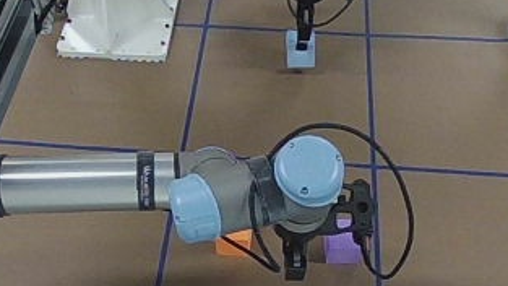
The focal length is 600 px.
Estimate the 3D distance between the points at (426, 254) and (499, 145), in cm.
32.1
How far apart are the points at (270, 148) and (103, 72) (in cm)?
44.4
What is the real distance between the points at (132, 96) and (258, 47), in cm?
32.6
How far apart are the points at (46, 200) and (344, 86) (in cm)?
80.4
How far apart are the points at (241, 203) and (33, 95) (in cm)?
87.8
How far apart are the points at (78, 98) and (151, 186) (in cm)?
67.2
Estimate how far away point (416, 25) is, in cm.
148.9
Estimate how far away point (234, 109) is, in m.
1.32
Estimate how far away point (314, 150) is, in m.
0.65
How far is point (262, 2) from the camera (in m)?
1.52
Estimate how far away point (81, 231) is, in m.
1.15
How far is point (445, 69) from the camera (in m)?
1.40
